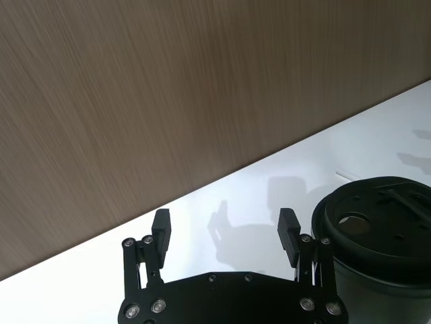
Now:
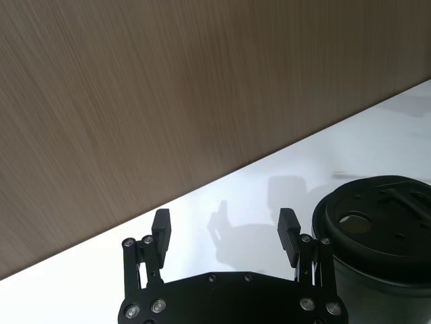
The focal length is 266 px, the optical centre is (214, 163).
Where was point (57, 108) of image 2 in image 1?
[58, 109]
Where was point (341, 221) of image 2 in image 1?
[340, 222]
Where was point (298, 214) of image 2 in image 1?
[298, 214]
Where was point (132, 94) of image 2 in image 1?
[132, 94]
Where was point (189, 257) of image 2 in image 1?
[189, 257]
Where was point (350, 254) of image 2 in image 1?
[349, 255]
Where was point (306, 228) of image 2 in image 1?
[305, 228]
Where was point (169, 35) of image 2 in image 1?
[169, 36]
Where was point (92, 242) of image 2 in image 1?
[92, 242]
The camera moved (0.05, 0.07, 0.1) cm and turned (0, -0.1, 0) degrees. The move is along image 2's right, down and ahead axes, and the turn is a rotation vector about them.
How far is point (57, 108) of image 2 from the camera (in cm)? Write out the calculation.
Same point in image 1: (58, 109)
Lens distortion: small
Without the rotation = (58, 109) rotated by (0, 0.1, 0) degrees = (59, 109)
Disparity in x = 59 - 57 = 2 px, too small to triangulate
Depth: about 29.5 cm
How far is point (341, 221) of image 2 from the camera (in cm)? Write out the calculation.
Same point in image 1: (340, 222)
Lens distortion: small
Without the rotation = (340, 222) rotated by (0, 0.1, 0) degrees = (341, 222)
Disparity in y = 222 - 221 = 1 px, too small to triangulate
Depth: about 16.9 cm
